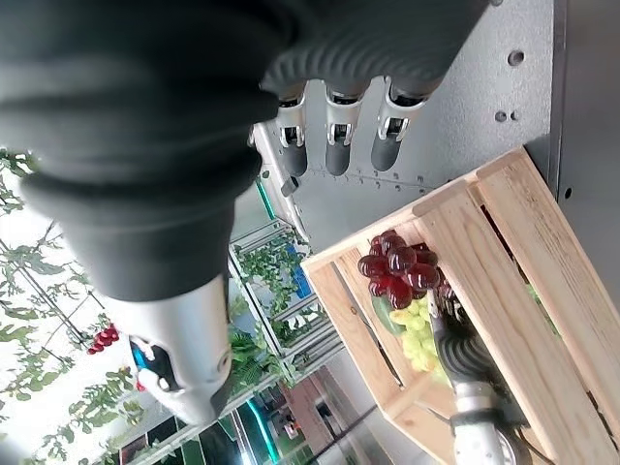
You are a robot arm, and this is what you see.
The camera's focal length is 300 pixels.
**How much distance separates the camera from pixel x=228, y=205? Report lengths in inches. Reply in plain English.**
That's 2.6 inches.

**What's the z-distance of pixel x=329, y=271 from the camera? Report lengths in inches. Reply in plain English.**
About 23.8 inches.

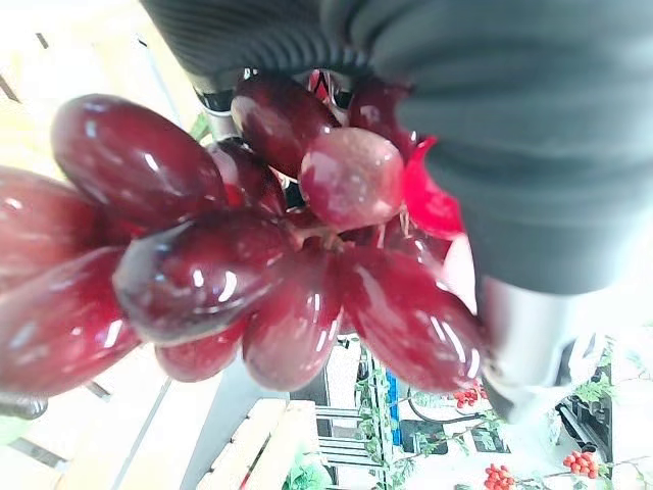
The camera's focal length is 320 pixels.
**How much distance separates the camera from pixel x=148, y=150? Report lengths in inches. Reply in plain English.**
That's 2.7 inches.

**What's the z-distance of pixel x=421, y=359 from the camera? Report lengths in inches. Reply in plain English.**
About 2.7 inches.

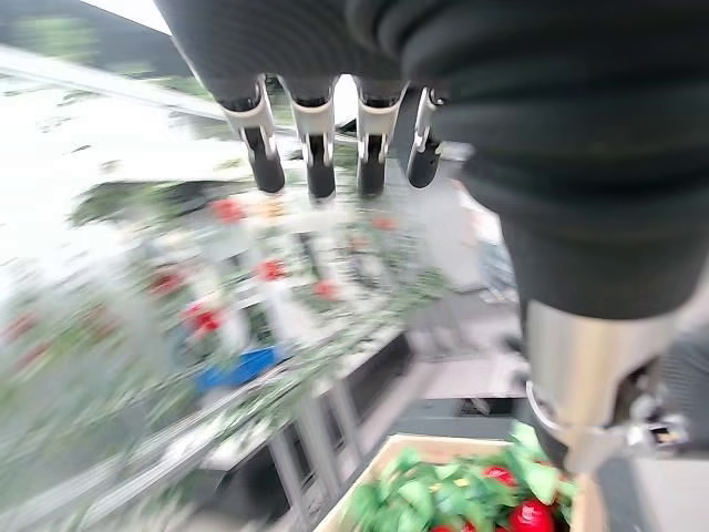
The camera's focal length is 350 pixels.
**How much distance separates the camera from pixel x=517, y=247? Report lengths in inches. Reply in plain English.**
That's 2.8 inches.

**What's the z-distance of pixel x=519, y=238 from the camera? Report lengths in inches. Reply in plain English.**
About 2.7 inches.

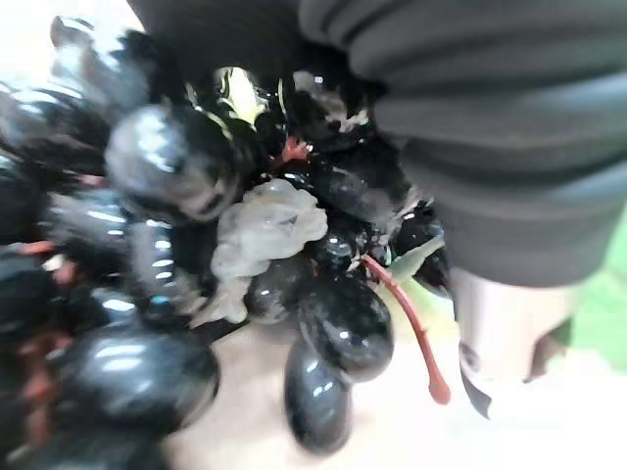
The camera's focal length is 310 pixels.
**How much distance separates the camera from pixel x=560, y=298? Report lengths in inches. Reply in plain English.**
That's 2.5 inches.

**What's the z-distance of pixel x=495, y=335 from the camera? Report lengths in inches. Reply in plain English.**
About 3.1 inches.

